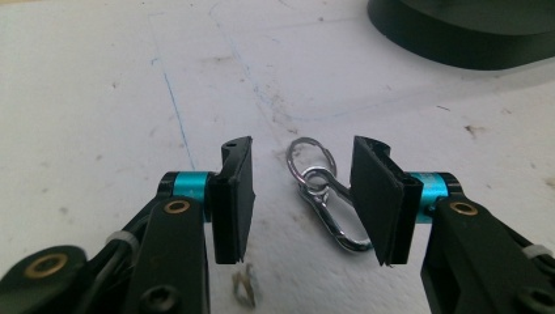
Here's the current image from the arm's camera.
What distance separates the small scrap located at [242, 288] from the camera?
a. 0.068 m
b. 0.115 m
b.
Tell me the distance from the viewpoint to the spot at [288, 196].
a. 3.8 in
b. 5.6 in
b.
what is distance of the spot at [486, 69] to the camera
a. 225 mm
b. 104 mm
a.
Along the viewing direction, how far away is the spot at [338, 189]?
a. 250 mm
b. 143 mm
b.
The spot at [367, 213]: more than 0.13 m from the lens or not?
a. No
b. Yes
a.
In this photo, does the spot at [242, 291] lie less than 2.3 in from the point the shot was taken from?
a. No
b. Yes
a.
